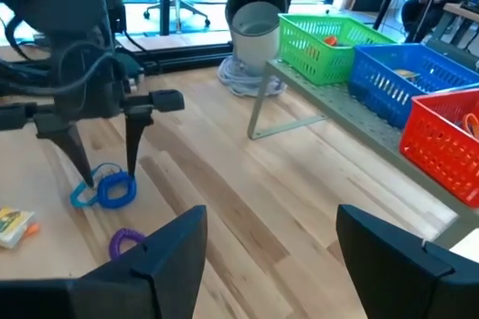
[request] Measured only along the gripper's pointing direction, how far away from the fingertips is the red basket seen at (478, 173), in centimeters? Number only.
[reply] 13.2
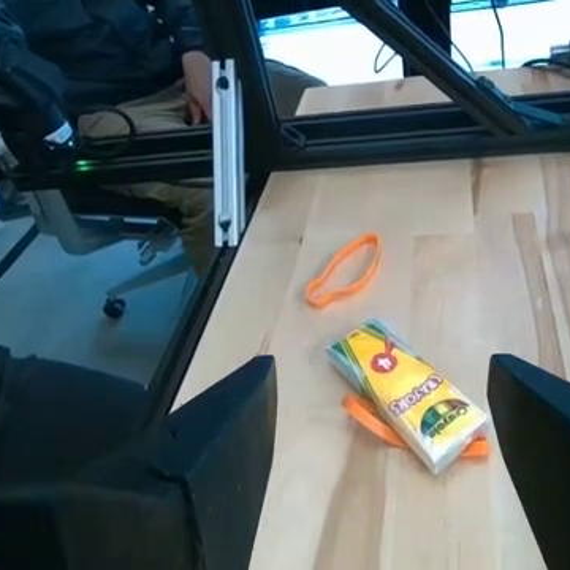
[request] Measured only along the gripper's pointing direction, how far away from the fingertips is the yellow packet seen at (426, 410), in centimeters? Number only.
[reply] 12.6
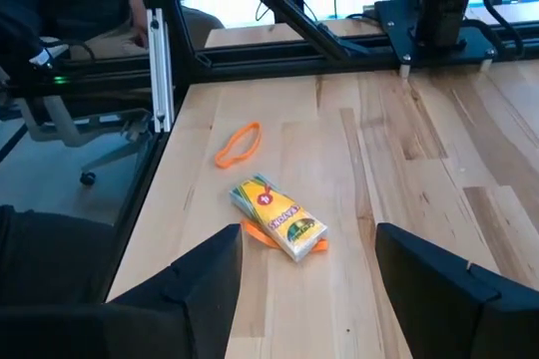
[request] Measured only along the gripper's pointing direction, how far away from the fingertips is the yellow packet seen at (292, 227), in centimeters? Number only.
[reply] 14.8
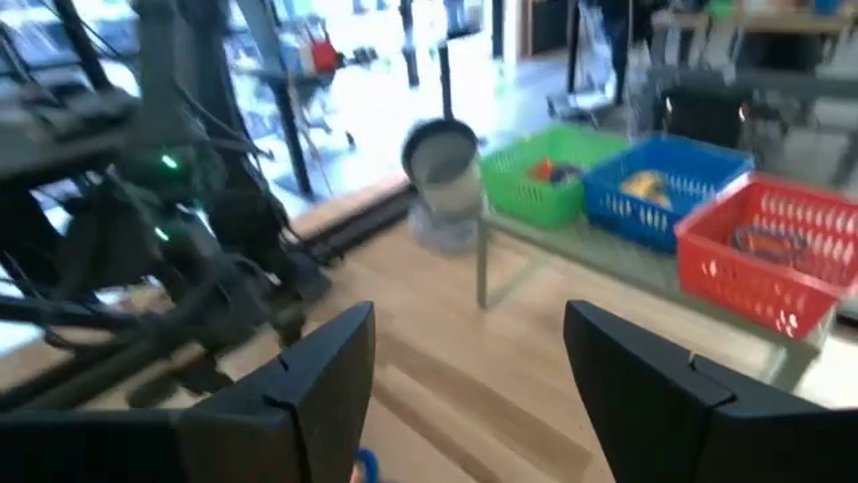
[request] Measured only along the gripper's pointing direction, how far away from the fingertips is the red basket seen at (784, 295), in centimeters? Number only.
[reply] 16.9
